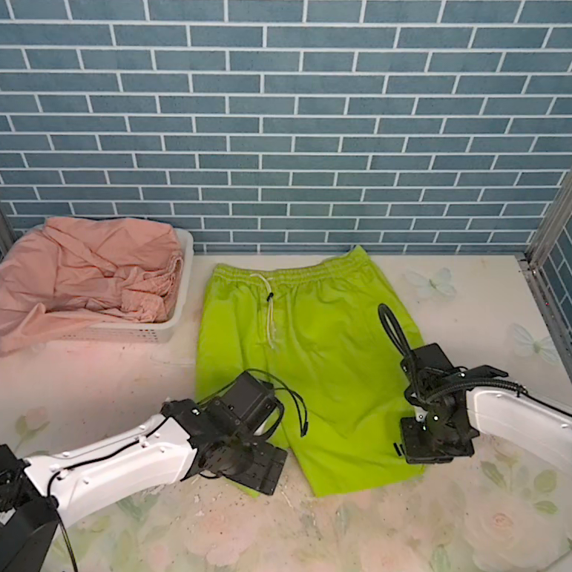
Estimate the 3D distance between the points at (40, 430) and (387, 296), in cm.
72.2
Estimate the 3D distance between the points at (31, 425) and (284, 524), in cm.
47.7
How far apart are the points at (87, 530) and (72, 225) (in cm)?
61.7
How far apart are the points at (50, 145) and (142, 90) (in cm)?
23.0
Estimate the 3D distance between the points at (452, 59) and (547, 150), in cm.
29.9
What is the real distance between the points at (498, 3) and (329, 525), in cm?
87.1
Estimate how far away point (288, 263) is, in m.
1.242
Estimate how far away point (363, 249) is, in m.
1.232
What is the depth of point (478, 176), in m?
1.125
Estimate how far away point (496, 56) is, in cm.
93.5
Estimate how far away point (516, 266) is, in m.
1.244
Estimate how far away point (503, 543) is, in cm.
84.9
